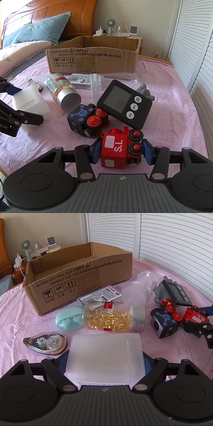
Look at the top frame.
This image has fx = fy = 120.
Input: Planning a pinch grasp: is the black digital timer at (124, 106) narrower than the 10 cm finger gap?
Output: Yes.
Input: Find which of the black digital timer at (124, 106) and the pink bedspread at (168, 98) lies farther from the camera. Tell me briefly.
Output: The pink bedspread, by depth.
